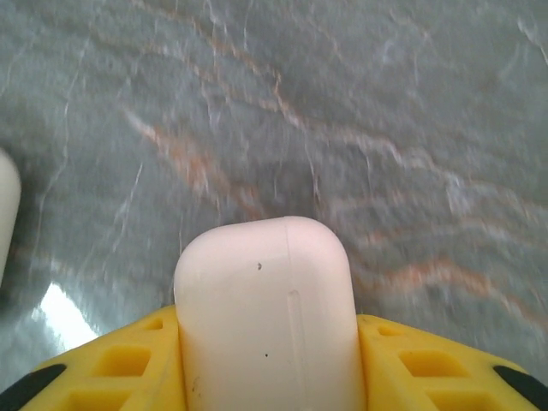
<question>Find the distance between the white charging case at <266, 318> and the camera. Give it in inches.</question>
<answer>3.0 in.</answer>
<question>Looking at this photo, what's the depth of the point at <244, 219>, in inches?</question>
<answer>3.9 in.</answer>
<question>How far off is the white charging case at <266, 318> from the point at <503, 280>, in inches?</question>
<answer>3.0 in.</answer>
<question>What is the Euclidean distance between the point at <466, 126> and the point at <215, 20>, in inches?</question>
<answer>3.2 in.</answer>
